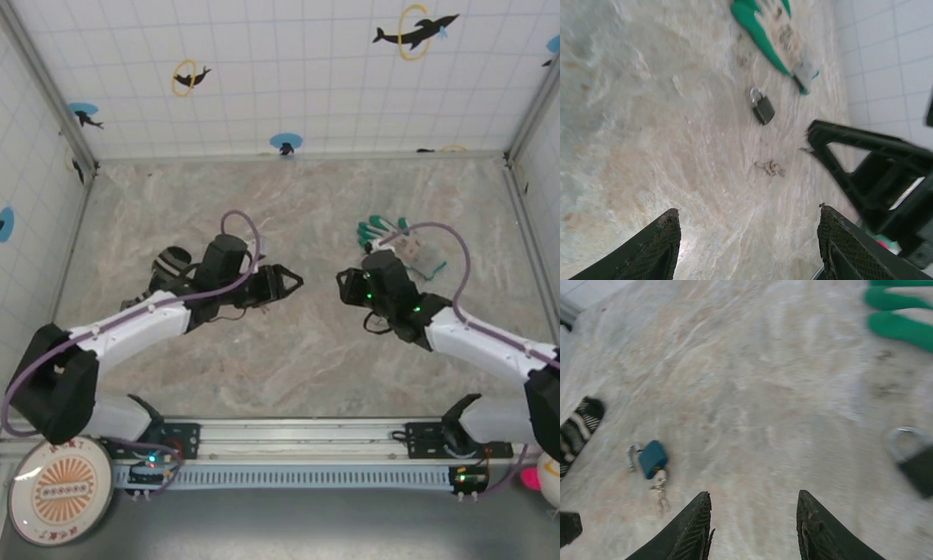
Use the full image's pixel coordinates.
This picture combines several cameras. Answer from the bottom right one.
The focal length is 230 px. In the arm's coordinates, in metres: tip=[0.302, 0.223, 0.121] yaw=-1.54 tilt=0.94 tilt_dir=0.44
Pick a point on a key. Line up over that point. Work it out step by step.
Key: pixel (660, 491)
Where the gripper would land: (818, 507)
Gap right in the picture ≈ -0.186 m
Gap up in the picture ≈ 0.019 m
Picture right, in the arm's axes = (cos(yaw), sin(yaw)) = (cos(-1.54), sin(-1.54)) = (0.031, -1.000)
Picture up, in the arm's axes = (-sin(yaw), cos(yaw)) = (1.000, 0.031)
Move = gap right · picture right + gap up · picture up = -0.186 · (0.031, -1.000) + 0.019 · (1.000, 0.031) = (0.013, 0.187) m
Goal = tip + move = (0.302, 0.223) + (0.013, 0.187) = (0.315, 0.410) m
Length of the move = √(0.013² + 0.187²) = 0.187 m
Lined up before the move (within 0.02 m)? 0.187 ≥ 0.02, so no
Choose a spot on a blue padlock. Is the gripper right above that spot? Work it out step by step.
Blue padlock: pixel (653, 458)
Where the gripper would land: (818, 507)
Gap right in the picture ≈ -0.189 m
Gap up in the picture ≈ 0.058 m
Picture right, in the arm's axes = (cos(yaw), sin(yaw)) = (cos(-1.54), sin(-1.54)) = (0.031, -1.000)
Picture up, in the arm's axes = (-sin(yaw), cos(yaw)) = (1.000, 0.031)
Move = gap right · picture right + gap up · picture up = -0.189 · (0.031, -1.000) + 0.058 · (1.000, 0.031) = (0.052, 0.191) m
Goal = tip + move = (0.302, 0.223) + (0.052, 0.191) = (0.354, 0.414) m
Length of the move = √(0.052² + 0.191²) = 0.198 m
Lined up (within 0.02 m)? 0.198 ≥ 0.02, so no
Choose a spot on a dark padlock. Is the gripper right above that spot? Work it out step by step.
Dark padlock: pixel (916, 462)
Where the gripper would land: (818, 507)
Gap right in the picture ≈ 0.073 m
Gap up in the picture ≈ 0.029 m
Picture right, in the arm's axes = (cos(yaw), sin(yaw)) = (cos(-1.54), sin(-1.54)) = (0.031, -1.000)
Picture up, in the arm's axes = (-sin(yaw), cos(yaw)) = (1.000, 0.031)
Move = gap right · picture right + gap up · picture up = 0.073 · (0.031, -1.000) + 0.029 · (1.000, 0.031) = (0.031, -0.072) m
Goal = tip + move = (0.302, 0.223) + (0.031, -0.072) = (0.333, 0.151) m
Length of the move = √(0.031² + (-0.072)²) = 0.078 m
Lined up (within 0.02 m)? 0.078 ≥ 0.02, so no
